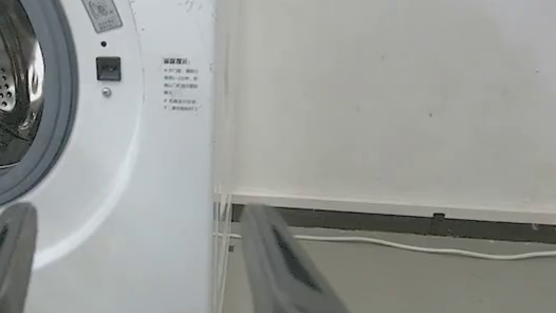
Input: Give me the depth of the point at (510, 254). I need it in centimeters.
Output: 108.7 centimeters
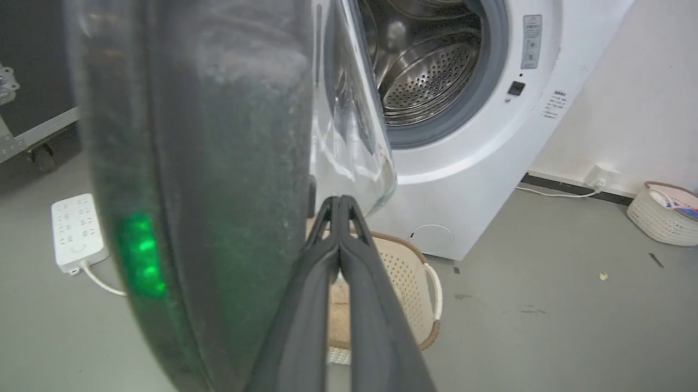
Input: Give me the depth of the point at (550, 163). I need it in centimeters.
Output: 107.0 centimeters
